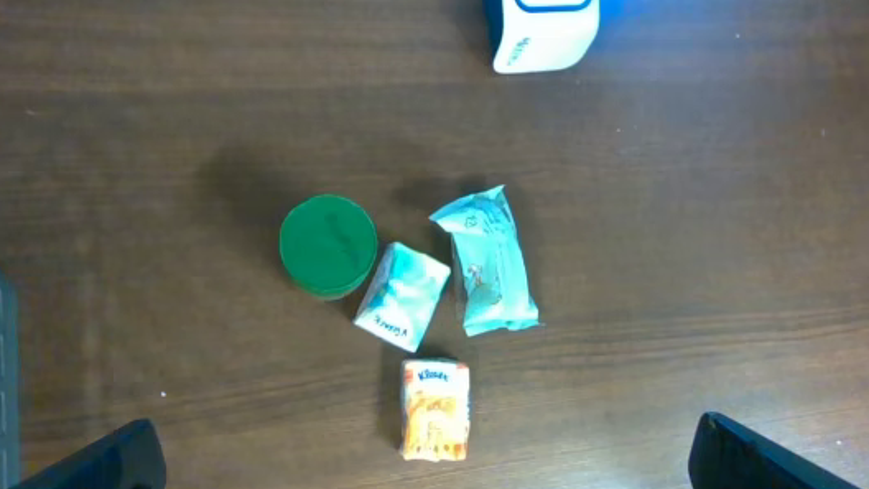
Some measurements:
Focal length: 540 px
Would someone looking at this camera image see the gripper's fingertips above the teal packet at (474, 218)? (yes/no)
no

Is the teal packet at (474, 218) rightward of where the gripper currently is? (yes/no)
yes

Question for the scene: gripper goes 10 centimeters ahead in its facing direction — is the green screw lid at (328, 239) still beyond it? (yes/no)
yes

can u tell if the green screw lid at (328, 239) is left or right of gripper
left

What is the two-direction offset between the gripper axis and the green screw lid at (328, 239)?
left by 0.070 meters and down by 0.076 meters

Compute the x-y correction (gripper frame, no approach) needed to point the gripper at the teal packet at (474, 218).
right by 0.033 meters and down by 0.084 meters

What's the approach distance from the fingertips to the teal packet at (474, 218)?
0.321 meters

